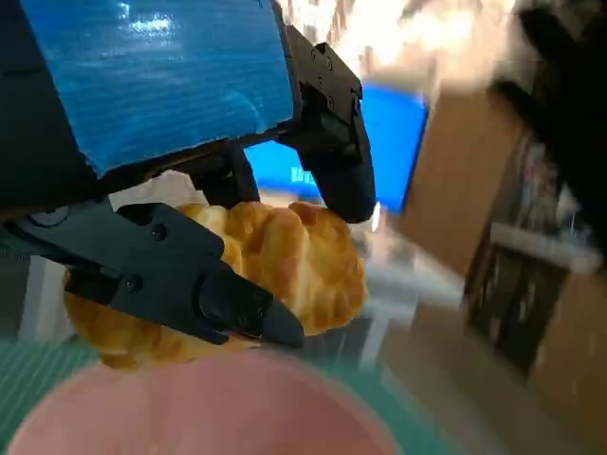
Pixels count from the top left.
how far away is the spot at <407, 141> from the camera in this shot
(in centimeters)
108.2 cm.
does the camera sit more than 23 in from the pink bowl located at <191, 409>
No.
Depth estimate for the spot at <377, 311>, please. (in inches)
37.8 in.
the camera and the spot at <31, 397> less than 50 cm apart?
Yes.
